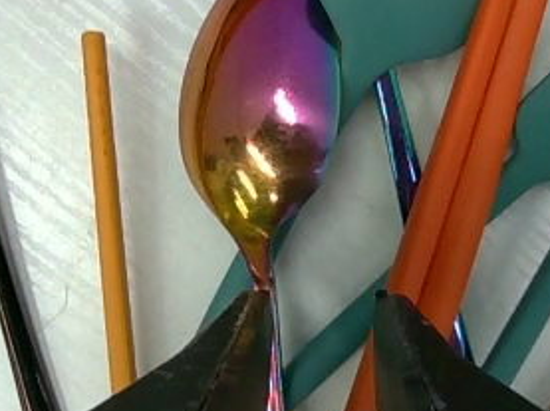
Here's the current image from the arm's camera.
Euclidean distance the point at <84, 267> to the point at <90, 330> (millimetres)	15
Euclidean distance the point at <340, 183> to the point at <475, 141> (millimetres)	30
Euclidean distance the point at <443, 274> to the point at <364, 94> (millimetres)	40
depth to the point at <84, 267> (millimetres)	174
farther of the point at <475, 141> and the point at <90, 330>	point at <90, 330>
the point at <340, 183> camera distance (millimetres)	165
